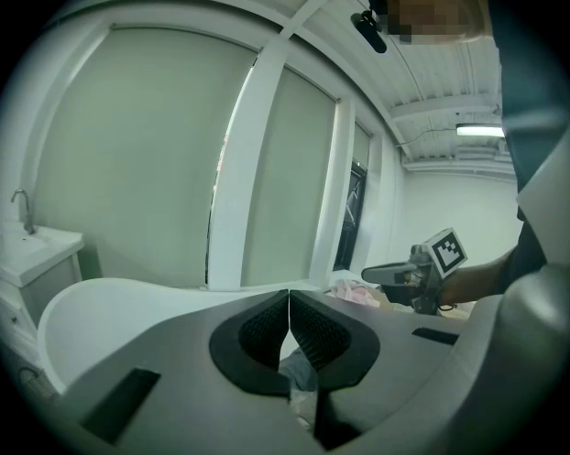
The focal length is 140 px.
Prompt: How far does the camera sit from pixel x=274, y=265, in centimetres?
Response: 127.7

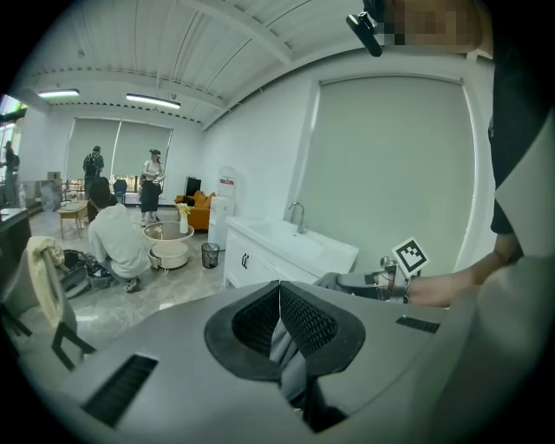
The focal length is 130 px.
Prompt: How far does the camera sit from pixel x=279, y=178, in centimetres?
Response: 145.2

